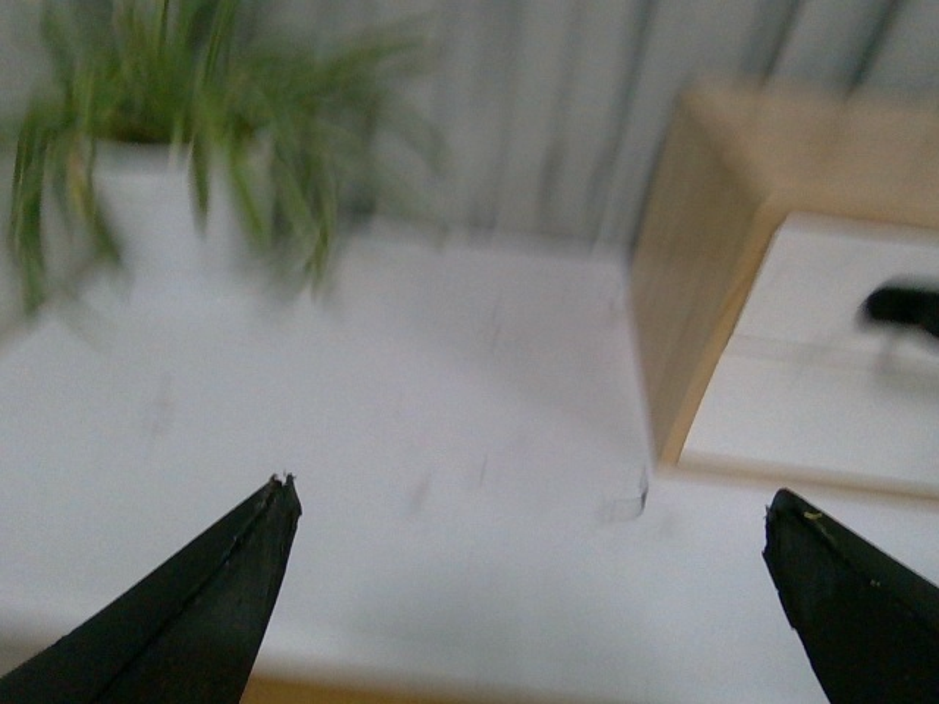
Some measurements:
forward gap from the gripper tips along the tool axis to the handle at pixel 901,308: 21 cm
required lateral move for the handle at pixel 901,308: Right
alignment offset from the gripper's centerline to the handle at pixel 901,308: 23 cm to the right, then 6 cm down
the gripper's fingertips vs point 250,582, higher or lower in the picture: Higher
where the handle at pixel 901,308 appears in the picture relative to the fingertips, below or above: Above
